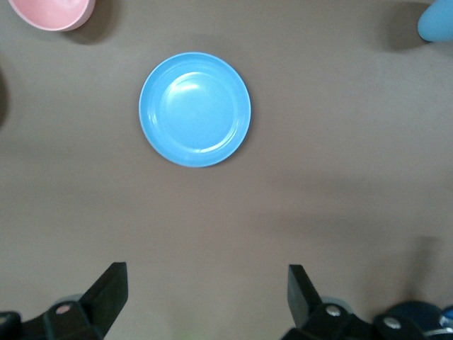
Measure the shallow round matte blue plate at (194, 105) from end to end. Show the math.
Actual size ≈ 20.2 cm
Edge pixels: (194, 52), (194, 166)
Size in pixels = 166 - 52 = 114 px
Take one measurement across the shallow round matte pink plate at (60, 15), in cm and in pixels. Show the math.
Actual size ≈ 11.0 cm
Edge pixels: (19, 15), (89, 15)
Size in pixels = 89 - 19 = 70 px
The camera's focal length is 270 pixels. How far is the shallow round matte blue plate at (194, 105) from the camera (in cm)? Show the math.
Depth = focal length × actual size / size in pixels = 270 × 20.2 / 114 = 47.8 cm
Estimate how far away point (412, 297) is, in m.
0.575
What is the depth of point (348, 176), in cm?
52.3
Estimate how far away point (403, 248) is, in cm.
55.2
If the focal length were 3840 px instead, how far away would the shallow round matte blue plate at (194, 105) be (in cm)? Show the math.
Depth = focal length × actual size / size in pixels = 3840 × 20.2 / 114 = 680.4 cm
